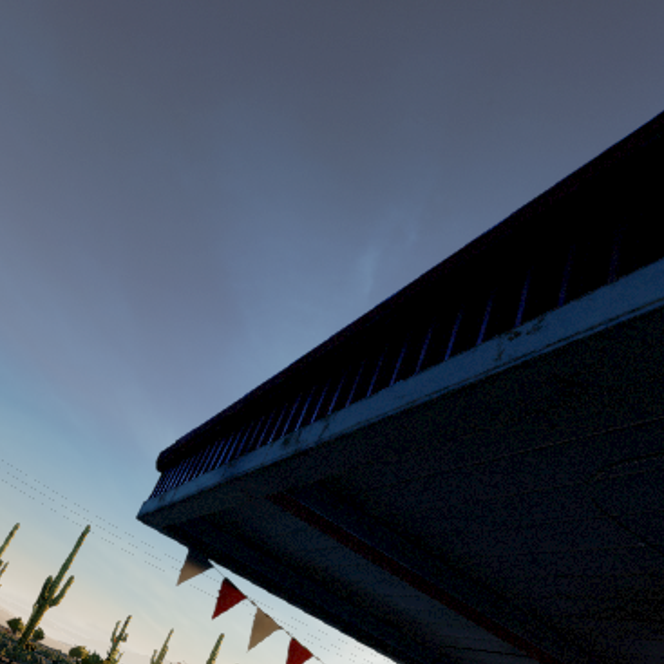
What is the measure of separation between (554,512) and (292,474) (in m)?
1.47

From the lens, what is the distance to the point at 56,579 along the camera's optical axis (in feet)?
133

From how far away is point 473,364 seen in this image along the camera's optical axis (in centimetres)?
224

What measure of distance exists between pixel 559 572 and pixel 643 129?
9.48 ft

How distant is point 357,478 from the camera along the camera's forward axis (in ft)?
12.5

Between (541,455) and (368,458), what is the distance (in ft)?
2.73

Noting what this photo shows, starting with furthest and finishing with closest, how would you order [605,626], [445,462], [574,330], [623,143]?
[605,626] > [445,462] > [623,143] > [574,330]

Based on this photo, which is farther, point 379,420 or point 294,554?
point 294,554

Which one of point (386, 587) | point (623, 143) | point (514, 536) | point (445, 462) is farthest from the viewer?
point (386, 587)

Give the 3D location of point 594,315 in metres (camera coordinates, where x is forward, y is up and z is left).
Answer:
(1.87, 0.03, -0.77)

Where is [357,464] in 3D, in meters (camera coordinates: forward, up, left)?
(2.96, -0.70, -0.12)

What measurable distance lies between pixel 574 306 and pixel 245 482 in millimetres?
2451

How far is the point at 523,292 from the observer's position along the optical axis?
232 centimetres

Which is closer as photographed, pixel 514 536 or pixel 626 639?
pixel 514 536

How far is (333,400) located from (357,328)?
420 millimetres

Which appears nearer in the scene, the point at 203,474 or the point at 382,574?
the point at 203,474

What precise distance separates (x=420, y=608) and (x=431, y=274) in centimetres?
414

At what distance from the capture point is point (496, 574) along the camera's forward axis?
427 cm

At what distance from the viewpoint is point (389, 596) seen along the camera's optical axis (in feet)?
18.6

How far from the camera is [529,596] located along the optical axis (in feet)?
14.4

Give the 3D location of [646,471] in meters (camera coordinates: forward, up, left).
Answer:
(2.74, -0.65, -1.39)

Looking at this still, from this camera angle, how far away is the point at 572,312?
6.44 ft

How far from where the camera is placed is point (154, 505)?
5.26 metres
